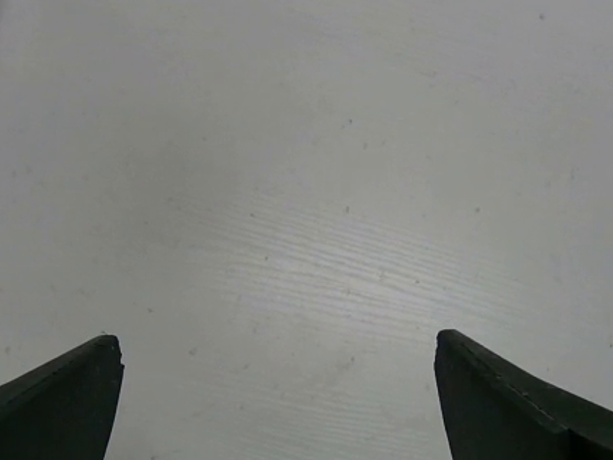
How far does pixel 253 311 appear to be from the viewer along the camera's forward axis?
341 millimetres

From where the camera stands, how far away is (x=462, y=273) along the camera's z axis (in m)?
0.366

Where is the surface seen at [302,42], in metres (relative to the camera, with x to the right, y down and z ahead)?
(-0.003, -0.123, 0.385)

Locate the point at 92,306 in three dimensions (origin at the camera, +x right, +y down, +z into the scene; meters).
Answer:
(-0.125, 0.045, 0.328)

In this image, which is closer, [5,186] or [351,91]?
[5,186]

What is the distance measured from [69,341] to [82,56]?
177mm

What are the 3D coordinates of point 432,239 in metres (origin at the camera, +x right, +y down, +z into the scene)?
(0.081, 0.006, 0.368)

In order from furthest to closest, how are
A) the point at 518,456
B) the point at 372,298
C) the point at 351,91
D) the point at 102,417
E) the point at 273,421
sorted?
the point at 351,91 → the point at 372,298 → the point at 273,421 → the point at 102,417 → the point at 518,456

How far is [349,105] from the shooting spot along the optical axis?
380 mm

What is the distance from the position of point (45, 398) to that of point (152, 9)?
32.7cm

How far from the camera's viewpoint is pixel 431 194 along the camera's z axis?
1.228 ft

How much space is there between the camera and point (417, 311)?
1.167 ft

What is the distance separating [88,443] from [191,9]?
0.321 m

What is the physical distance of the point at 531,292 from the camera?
0.370 metres

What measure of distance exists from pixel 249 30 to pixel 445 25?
0.137 meters

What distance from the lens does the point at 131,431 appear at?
1.035 ft

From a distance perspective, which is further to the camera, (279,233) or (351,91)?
(351,91)

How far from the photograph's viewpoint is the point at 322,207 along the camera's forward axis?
0.362 meters

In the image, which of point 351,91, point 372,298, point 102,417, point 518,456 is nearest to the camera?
point 518,456

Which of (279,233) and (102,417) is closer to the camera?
(102,417)

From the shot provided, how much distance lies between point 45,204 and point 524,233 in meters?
0.304

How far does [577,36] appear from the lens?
41.9 centimetres

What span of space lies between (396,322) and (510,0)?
0.808ft
